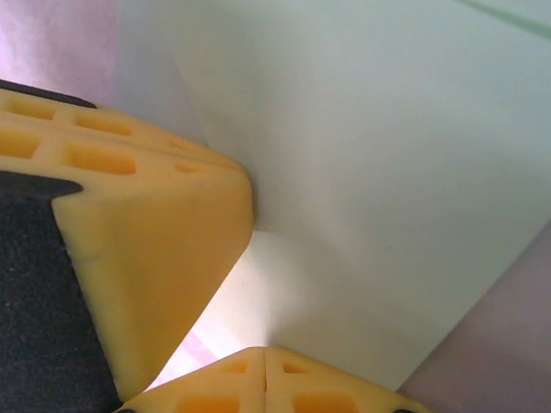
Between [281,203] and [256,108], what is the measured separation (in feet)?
0.060

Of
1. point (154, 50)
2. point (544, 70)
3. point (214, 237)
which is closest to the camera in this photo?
point (544, 70)

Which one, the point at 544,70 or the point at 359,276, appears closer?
the point at 544,70

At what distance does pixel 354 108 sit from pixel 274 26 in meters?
0.020

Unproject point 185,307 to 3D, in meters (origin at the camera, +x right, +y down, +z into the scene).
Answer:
(-0.015, 0.017, 0.065)

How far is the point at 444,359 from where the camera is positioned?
0.063 m

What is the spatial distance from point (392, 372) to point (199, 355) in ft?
0.206

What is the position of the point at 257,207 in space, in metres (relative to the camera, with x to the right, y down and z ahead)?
(-0.004, 0.000, 0.081)

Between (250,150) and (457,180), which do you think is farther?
(250,150)

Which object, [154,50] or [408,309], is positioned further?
[154,50]

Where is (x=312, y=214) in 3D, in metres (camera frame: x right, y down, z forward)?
(0.007, 0.001, 0.072)

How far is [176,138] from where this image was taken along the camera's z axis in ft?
0.261

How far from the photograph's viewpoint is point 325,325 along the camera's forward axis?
0.254ft

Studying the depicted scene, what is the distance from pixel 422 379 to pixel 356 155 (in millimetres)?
39

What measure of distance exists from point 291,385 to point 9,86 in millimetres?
77

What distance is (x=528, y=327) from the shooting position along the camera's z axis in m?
0.053

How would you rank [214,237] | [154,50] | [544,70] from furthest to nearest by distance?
[154,50]
[214,237]
[544,70]

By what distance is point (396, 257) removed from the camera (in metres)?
0.063

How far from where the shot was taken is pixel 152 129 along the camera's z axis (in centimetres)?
8.0

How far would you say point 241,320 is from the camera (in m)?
0.095

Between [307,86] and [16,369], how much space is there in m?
0.057

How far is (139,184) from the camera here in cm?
5.5

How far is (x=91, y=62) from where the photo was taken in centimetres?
10.9
